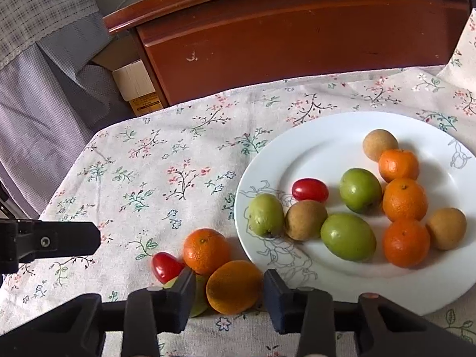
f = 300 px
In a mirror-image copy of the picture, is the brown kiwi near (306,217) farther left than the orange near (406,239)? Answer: no
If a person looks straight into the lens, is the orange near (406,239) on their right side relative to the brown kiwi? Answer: no
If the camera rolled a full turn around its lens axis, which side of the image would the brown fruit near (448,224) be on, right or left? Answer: right
